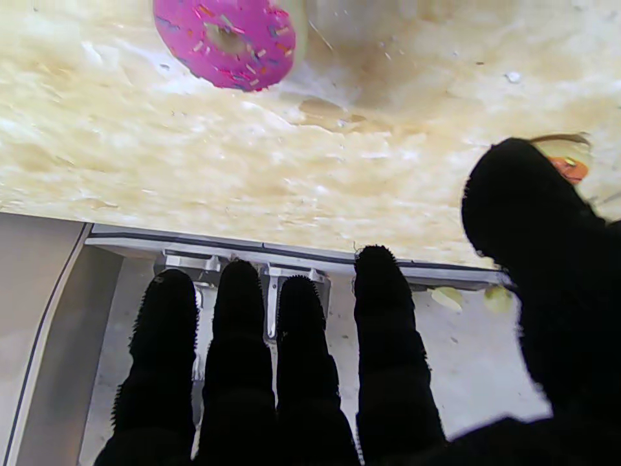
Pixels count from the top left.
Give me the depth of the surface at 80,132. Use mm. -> approximately 256 mm
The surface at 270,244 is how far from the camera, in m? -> approximately 0.501 m
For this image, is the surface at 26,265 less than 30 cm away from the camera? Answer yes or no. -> no
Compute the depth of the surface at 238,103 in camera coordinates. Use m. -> approximately 0.205 m
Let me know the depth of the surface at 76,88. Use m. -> approximately 0.207 m
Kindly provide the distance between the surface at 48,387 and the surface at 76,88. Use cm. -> approximately 35.0 cm
